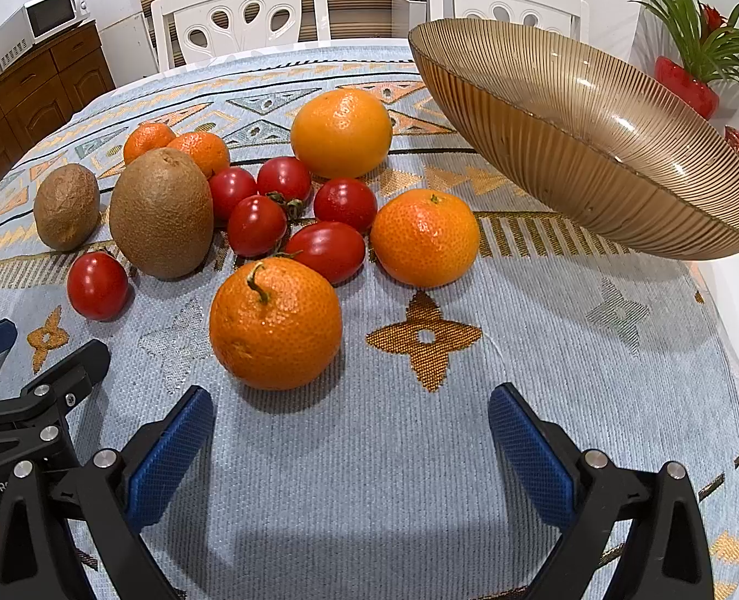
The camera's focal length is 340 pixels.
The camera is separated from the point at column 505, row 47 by 8.7 in.
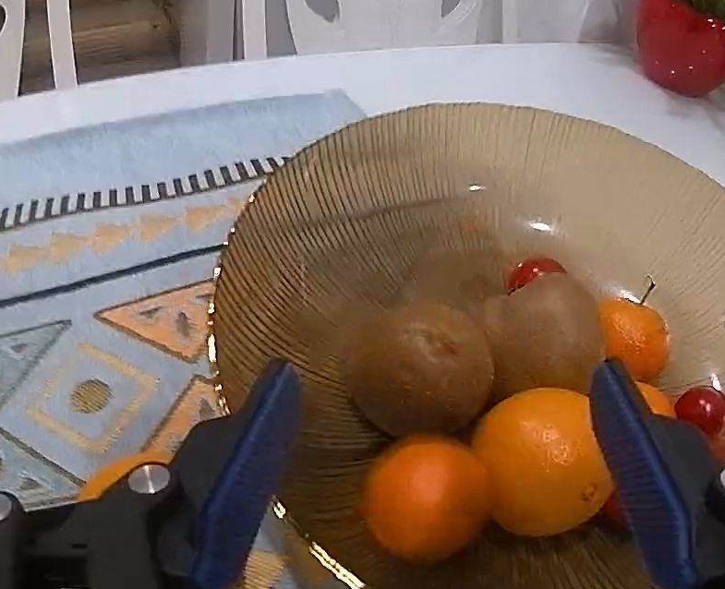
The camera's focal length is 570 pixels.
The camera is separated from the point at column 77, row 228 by 11.6 in.
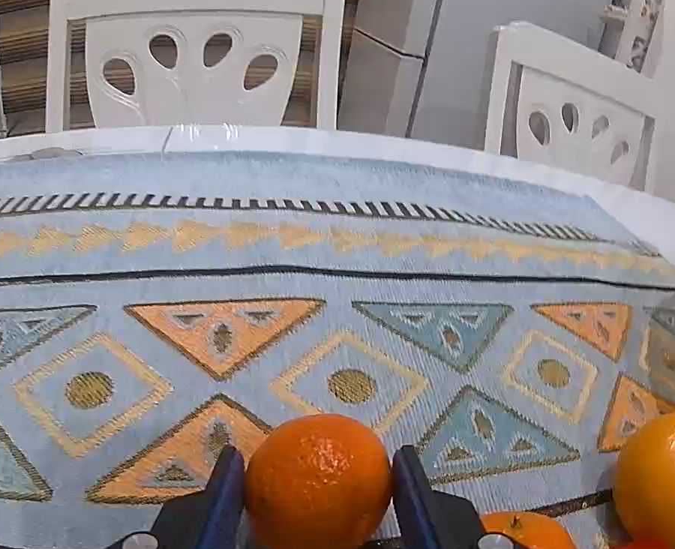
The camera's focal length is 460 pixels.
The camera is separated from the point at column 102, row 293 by 7.5 in.
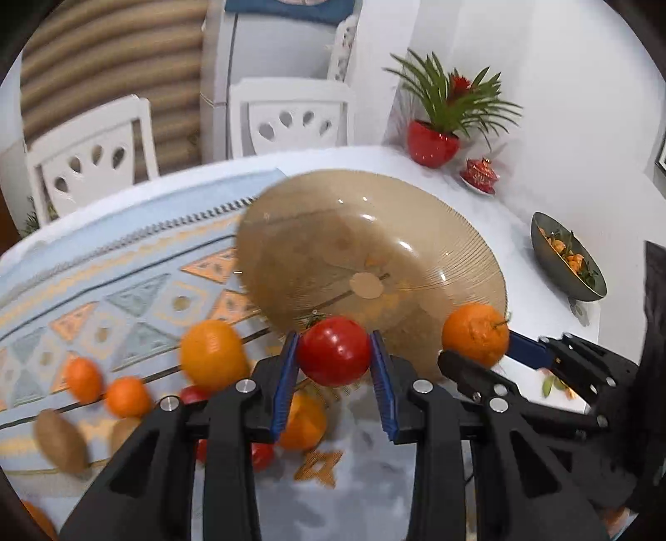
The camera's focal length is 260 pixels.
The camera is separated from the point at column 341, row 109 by 25.1 in.
